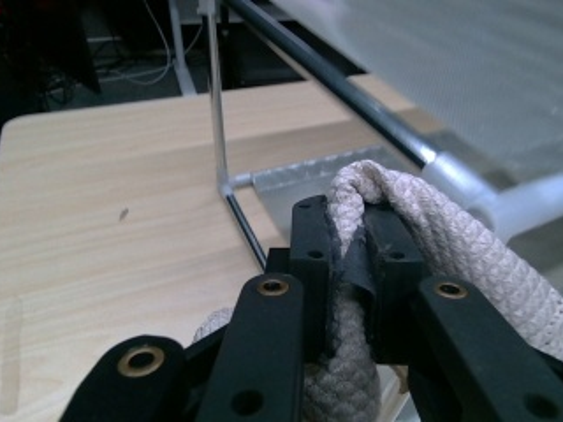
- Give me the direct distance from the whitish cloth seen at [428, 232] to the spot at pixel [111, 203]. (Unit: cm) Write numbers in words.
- Thirty-four centimetres
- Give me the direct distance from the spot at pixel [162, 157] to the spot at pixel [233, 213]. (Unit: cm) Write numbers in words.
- Twelve centimetres
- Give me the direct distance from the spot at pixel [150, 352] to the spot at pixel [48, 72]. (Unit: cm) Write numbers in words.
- Two hundred eight centimetres
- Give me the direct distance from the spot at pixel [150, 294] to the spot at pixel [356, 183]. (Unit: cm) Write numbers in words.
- Twenty-three centimetres
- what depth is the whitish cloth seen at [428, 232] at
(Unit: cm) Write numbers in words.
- Nine centimetres
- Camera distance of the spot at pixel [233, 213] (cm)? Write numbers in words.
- Thirty-six centimetres
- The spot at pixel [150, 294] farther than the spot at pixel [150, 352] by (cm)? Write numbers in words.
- Twenty-three centimetres
